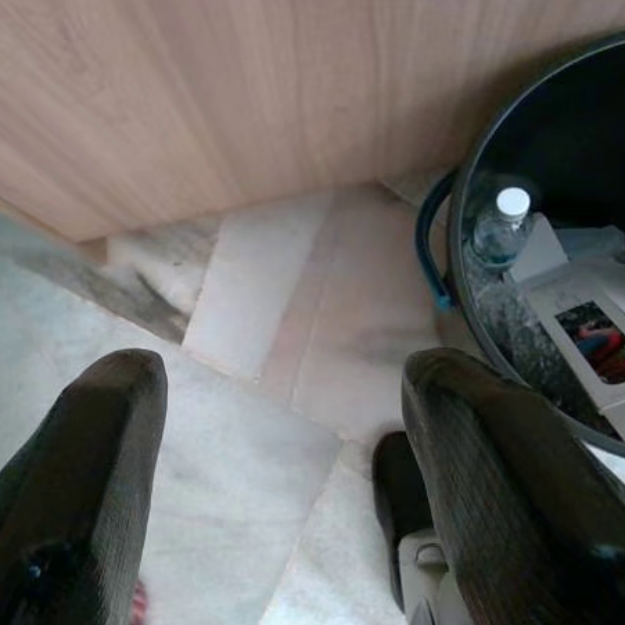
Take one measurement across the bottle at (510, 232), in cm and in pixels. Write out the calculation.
Physical size ≈ 5.4 cm
Opposite edges: (482, 214), (526, 242)
Size in the image = √((526 - 482)² + (242 - 214)²) = 52 px
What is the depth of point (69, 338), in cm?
75.2
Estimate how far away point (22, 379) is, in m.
0.761
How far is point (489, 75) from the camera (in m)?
0.426
